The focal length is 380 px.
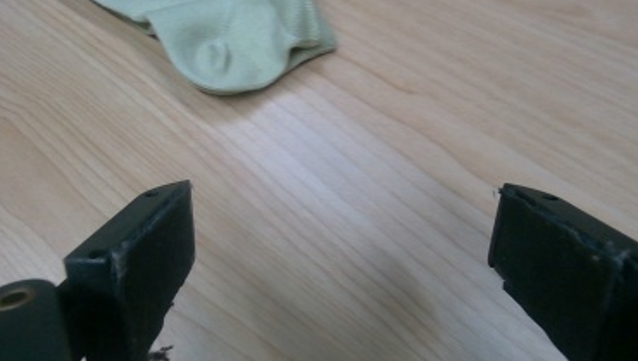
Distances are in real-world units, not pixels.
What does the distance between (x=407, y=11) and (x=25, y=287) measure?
18.7 centimetres

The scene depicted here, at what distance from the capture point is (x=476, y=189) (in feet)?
0.47

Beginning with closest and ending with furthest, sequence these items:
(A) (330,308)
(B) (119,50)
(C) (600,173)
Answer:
(A) (330,308)
(C) (600,173)
(B) (119,50)

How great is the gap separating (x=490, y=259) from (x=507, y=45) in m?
0.12

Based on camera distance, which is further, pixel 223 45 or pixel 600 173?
pixel 223 45

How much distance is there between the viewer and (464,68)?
0.17 metres

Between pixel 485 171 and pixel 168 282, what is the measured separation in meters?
0.12

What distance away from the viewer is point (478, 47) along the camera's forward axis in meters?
0.18

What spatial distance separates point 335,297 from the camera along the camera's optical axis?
0.12 m

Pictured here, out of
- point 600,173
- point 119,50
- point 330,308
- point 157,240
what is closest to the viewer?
point 157,240

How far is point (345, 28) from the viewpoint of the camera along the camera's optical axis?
181 millimetres

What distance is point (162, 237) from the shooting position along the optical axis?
77mm

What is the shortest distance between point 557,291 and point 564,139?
0.10 m

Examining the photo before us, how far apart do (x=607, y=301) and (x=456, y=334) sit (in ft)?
0.20

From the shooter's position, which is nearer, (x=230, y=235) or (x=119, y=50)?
(x=230, y=235)

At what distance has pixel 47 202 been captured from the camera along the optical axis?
136 mm

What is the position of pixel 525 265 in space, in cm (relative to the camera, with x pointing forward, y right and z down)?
(8.4, 4.5, 1.9)

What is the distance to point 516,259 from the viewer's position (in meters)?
0.09

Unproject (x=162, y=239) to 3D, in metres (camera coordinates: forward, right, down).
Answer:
(0.077, -0.033, 0.012)

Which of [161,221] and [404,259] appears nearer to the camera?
[161,221]

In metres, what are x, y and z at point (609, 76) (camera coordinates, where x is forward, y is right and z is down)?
(0.171, 0.128, -0.046)

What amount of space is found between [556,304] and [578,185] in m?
0.09

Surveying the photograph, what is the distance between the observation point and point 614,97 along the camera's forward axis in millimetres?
165
